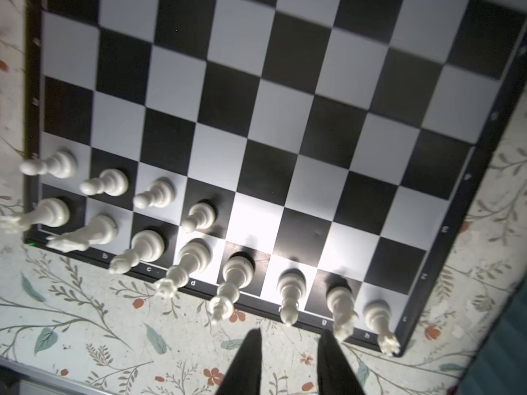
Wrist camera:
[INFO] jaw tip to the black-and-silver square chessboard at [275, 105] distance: 11cm
